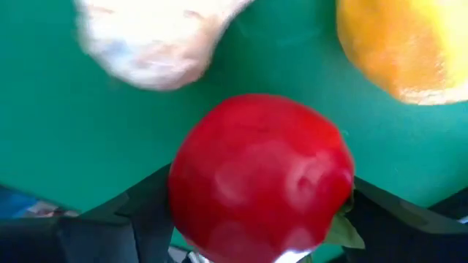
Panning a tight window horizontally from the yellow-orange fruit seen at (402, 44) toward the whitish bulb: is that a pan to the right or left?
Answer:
left
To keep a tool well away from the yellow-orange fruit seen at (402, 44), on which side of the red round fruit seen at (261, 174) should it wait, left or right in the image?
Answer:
left
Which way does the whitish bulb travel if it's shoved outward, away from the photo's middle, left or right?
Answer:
left
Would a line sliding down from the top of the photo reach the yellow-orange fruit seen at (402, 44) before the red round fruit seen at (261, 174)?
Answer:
yes
